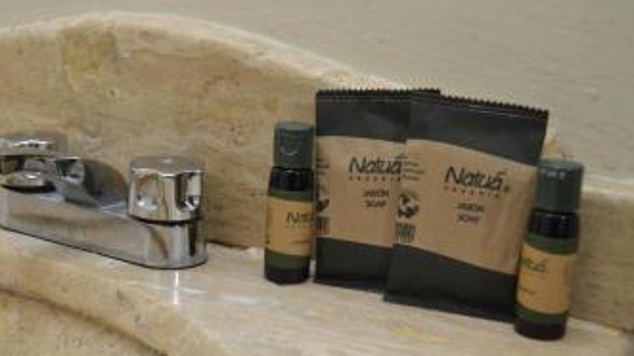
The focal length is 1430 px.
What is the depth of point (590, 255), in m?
0.747
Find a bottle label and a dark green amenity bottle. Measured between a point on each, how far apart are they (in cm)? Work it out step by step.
Bottle label: pixel (544, 278), depth ~ 72.0 cm
Dark green amenity bottle: pixel (550, 253), depth ~ 71.5 cm
Offset across the image ~ 1.3 cm
Depth offset = 72.0 - 71.5 = 0.5 cm
Straight-line distance = sqrt(offset across the image**2 + depth offset**2) = sqrt(1.3**2 + 0.5**2) = 1.4 cm
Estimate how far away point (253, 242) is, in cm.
85.7
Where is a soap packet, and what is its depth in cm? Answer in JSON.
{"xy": [464, 203], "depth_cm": 75.2}
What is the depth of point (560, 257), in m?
0.714
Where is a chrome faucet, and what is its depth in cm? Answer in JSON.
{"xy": [96, 200], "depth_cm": 85.3}
